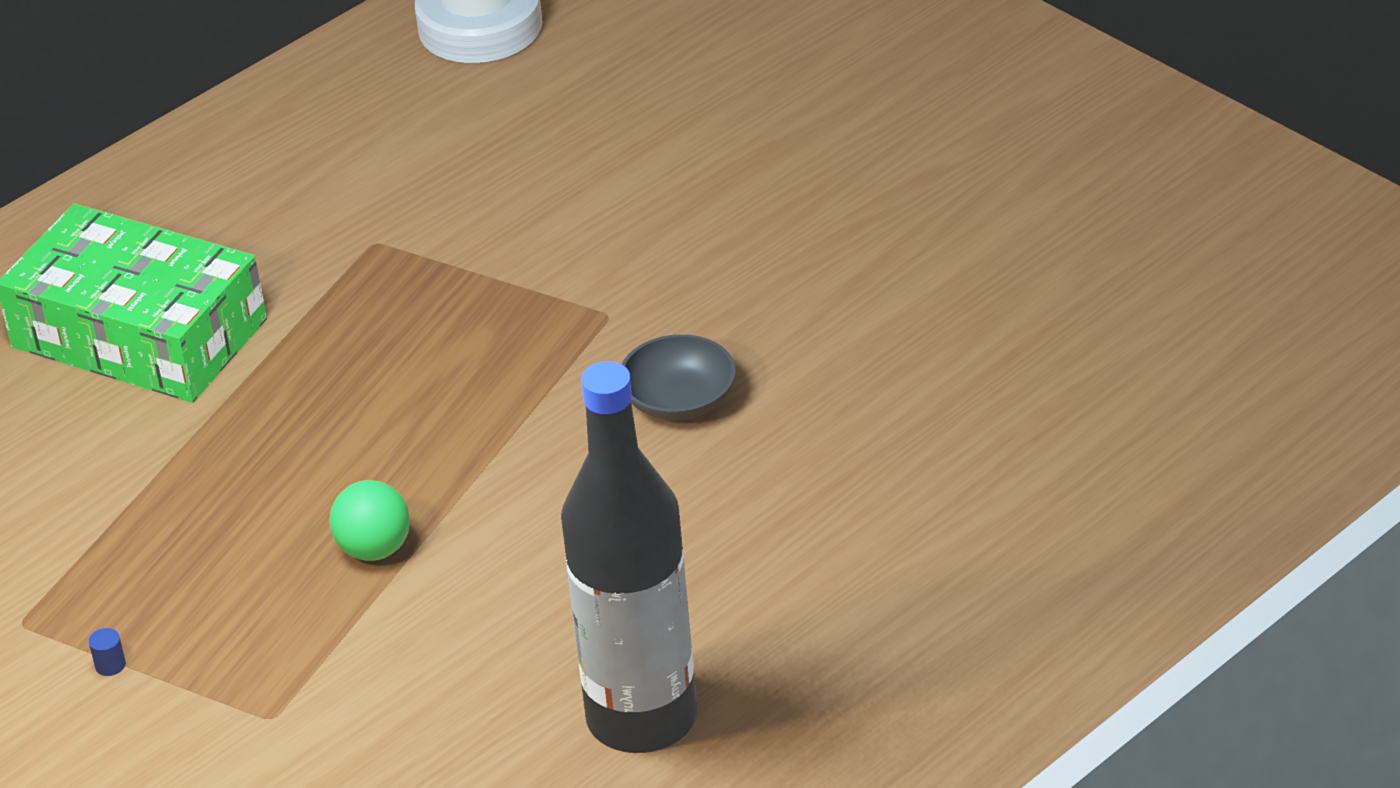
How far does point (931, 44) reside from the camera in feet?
9.697

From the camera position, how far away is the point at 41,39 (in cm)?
431.6

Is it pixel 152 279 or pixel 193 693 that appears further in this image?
pixel 152 279

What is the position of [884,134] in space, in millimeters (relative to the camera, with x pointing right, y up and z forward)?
(149, 209, 2868)

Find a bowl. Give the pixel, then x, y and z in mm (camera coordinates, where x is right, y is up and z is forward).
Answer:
(679, 376), at (-15, 13, 2656)

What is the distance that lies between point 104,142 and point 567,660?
1.870m

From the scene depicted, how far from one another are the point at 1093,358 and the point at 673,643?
48.5 cm

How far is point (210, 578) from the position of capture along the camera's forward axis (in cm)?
253.1

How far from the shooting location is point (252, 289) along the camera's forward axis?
8.888 feet

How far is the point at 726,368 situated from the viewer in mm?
2640

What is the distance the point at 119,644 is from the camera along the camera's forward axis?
245.5 centimetres

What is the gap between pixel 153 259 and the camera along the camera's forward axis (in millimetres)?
2702

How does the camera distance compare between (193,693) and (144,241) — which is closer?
(193,693)

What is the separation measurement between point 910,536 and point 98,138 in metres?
1.891

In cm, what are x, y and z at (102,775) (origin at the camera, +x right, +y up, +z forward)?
(-40.2, -25.6, 239.5)

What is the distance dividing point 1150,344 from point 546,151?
535mm

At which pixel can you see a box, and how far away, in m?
(132, 302), 2.665 m

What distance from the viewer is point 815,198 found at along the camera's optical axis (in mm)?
2812

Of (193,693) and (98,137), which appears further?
(98,137)
